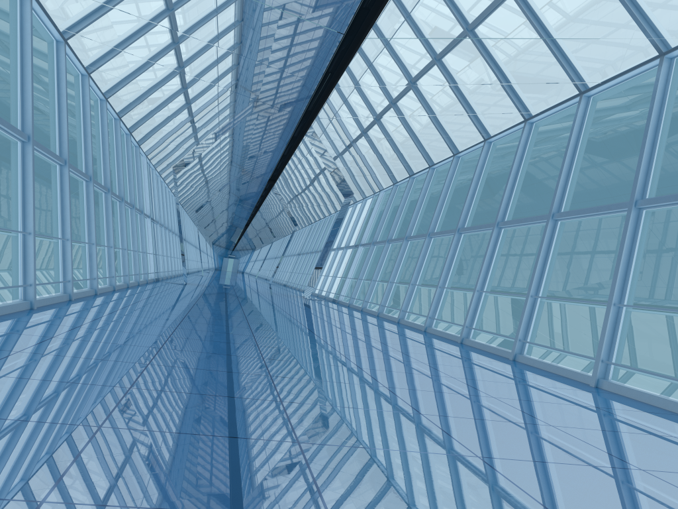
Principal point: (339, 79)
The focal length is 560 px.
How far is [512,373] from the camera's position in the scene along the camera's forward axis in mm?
6869

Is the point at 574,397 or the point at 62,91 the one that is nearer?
the point at 574,397

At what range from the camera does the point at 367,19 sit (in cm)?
652

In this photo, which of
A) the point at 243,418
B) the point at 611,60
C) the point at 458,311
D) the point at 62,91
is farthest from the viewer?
the point at 458,311

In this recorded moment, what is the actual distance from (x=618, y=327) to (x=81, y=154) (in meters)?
23.7

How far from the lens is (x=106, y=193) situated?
44.8 feet

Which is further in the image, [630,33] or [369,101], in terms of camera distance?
[369,101]

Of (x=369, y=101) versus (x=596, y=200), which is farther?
(x=596, y=200)

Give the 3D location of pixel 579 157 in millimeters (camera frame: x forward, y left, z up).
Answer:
(40307, -17305, -5586)

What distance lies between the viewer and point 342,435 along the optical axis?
10.5 feet

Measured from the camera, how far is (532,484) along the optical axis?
274cm

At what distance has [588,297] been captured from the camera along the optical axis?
35.6 meters

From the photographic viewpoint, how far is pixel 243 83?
31.6 feet

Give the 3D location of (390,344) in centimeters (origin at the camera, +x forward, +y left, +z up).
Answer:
(855, -78, -403)

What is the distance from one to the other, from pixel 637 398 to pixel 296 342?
3.98 metres

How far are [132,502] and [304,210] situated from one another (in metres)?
28.1

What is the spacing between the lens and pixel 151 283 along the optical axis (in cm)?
1880

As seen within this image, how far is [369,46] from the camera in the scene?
22.8ft

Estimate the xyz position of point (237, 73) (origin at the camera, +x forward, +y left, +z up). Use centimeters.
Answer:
(920, 167, 11)

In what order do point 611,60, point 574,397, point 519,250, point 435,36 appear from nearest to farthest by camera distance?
1. point 574,397
2. point 435,36
3. point 611,60
4. point 519,250

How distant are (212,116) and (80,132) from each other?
16.8 metres

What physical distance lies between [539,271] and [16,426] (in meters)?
7.98

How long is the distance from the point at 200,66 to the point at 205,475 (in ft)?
24.9
